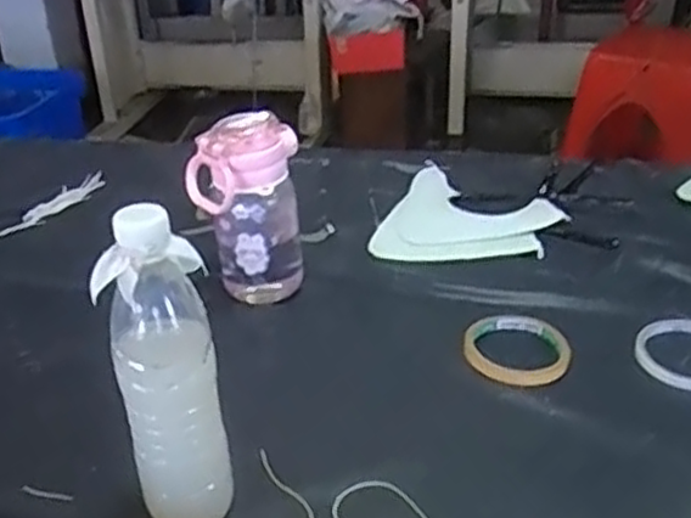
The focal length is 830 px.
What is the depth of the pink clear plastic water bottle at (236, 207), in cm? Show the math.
Edge pixels: (243, 112), (251, 304)
Real span: about 18.3 cm
Apparent span = sqrt((251 - 243)^2 + (304 - 112)^2) = 192 px
Distance = focal length * real span / apparent span = 830 * 18.3 / 192 = 79.1 cm
